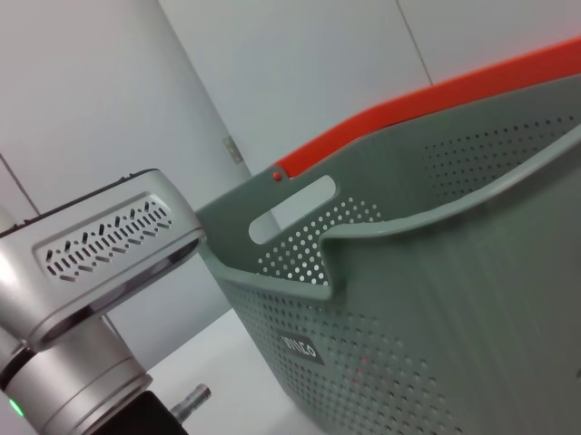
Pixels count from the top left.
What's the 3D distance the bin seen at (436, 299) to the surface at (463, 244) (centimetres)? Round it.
3 centimetres.
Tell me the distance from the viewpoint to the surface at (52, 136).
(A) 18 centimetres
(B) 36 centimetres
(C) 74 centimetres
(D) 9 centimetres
(C)
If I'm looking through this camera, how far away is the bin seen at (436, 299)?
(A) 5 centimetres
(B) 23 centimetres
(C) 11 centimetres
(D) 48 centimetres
(B)
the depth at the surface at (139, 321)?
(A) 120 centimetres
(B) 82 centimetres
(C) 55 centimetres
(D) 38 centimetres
(B)
